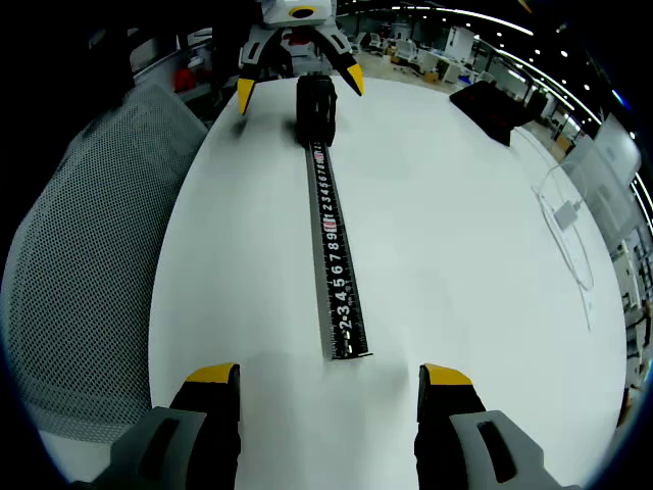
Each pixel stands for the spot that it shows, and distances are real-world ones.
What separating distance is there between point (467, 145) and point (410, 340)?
12.58 inches

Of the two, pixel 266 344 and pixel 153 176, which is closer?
pixel 266 344

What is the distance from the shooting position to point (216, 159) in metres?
0.224

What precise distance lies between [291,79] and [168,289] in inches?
21.86

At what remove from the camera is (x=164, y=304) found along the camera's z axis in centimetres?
14.4

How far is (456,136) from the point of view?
0.889 ft

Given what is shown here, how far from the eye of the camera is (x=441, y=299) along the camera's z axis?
0.155 m

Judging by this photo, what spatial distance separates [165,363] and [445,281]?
24.0cm

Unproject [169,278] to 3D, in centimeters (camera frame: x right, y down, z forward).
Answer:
(-14.1, 1.6, 15.5)

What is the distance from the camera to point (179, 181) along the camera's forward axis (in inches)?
9.18

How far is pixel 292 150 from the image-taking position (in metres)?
0.227

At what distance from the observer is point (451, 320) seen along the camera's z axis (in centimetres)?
14.7

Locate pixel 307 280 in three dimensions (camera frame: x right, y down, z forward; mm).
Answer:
(-15, 15, 159)

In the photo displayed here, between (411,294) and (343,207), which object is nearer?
(411,294)

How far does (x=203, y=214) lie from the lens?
0.185 m

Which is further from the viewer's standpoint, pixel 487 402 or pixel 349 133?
pixel 349 133

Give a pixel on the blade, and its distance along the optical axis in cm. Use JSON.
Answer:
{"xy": [334, 265], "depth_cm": 16.0}

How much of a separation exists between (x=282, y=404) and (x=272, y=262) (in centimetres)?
10.6
